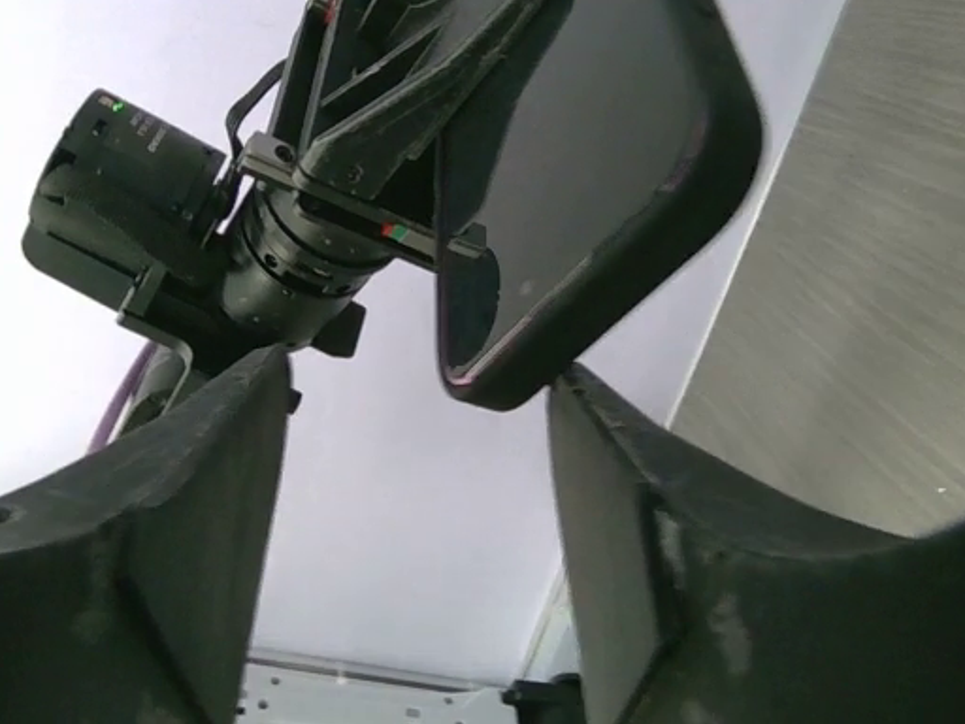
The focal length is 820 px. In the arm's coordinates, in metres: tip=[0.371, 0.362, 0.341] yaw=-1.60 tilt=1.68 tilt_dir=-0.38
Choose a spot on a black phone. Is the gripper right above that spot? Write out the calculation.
Black phone: at (600, 148)
Spot straight below the gripper: (448, 379)
Error right in the image ≈ 0.050 m
Error up in the image ≈ 0.002 m
Image right, in the arm's axes = (cos(yaw), sin(yaw)) = (cos(-1.60), sin(-1.60)) = (-0.029, -1.000)
Image up, in the arm's axes = (-sin(yaw), cos(yaw)) = (1.000, -0.029)
Move = error right × image right + error up × image up = 0.050 × (-0.029, -1.000) + 0.002 × (1.000, -0.029) = (0.001, -0.050) m
New position = tip + move = (0.371, 0.362) + (0.001, -0.050) = (0.372, 0.312) m
Distance to move = √(0.001² + (-0.050)²) = 0.050 m
Lined up (within 0.02 m)? 0.050 ≥ 0.02, so no
